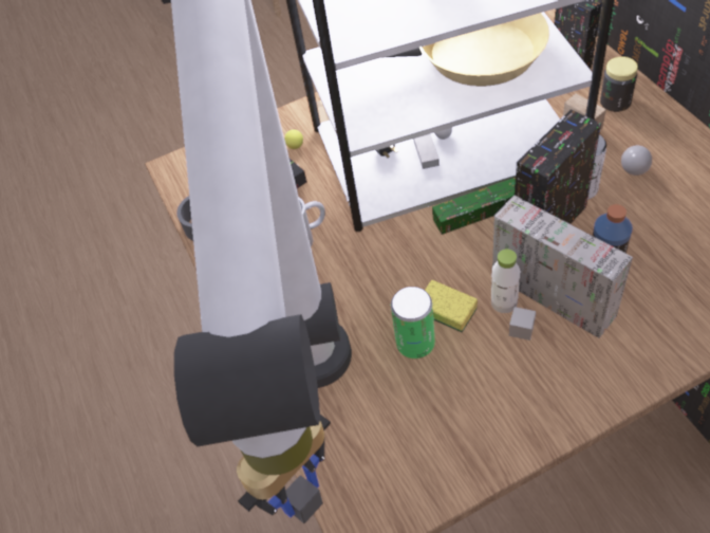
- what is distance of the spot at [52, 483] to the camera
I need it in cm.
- 223 cm
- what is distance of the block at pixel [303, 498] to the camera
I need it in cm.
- 82 cm
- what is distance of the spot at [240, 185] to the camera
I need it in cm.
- 68 cm
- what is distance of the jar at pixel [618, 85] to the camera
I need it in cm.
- 153 cm
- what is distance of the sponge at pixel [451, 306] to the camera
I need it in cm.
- 132 cm
